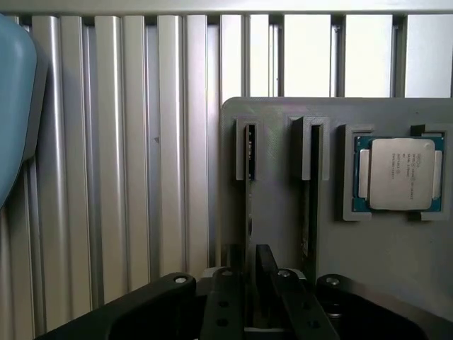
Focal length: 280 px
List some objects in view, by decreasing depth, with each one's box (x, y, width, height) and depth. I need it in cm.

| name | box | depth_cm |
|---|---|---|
| gray plastic holder tray | [219, 98, 234, 222] | 17.8 |
| silver CPU processor | [358, 138, 84, 72] | 16.1 |

